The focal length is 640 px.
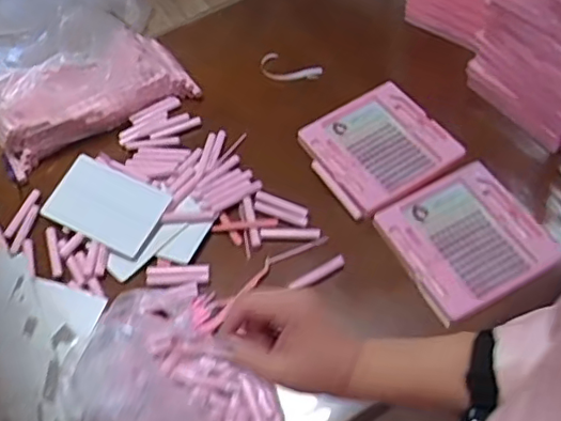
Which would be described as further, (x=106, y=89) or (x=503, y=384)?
(x=106, y=89)

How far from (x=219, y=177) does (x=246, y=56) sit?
43.0cm

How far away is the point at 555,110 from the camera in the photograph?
939 millimetres

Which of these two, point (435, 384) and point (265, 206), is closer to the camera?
point (435, 384)

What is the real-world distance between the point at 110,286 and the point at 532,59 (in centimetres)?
69.2

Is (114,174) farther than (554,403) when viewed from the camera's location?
Yes

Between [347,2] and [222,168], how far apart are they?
415 mm

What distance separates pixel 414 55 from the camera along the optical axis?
1.21 m

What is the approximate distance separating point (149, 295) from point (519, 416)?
1.843 ft

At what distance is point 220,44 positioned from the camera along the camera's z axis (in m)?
1.36

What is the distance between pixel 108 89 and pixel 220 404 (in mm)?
571

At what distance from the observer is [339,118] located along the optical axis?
1.05 metres

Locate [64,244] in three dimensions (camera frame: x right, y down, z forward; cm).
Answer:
(-31.9, 5.0, 96.2)

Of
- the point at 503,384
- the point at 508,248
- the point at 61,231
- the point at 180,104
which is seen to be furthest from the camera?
the point at 180,104

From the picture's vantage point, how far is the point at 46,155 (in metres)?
1.09

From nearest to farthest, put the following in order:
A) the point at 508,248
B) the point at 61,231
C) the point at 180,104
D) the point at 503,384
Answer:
1. the point at 503,384
2. the point at 508,248
3. the point at 61,231
4. the point at 180,104

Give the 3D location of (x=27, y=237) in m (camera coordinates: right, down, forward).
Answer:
(-0.382, 0.041, 0.985)

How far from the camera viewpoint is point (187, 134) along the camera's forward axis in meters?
1.08

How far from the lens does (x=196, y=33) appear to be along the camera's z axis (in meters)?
1.37

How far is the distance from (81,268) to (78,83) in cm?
30.1

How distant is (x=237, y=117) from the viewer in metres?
1.17

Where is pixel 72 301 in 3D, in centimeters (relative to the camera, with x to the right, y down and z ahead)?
(-28.7, 12.6, 89.7)

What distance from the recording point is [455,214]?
0.94m
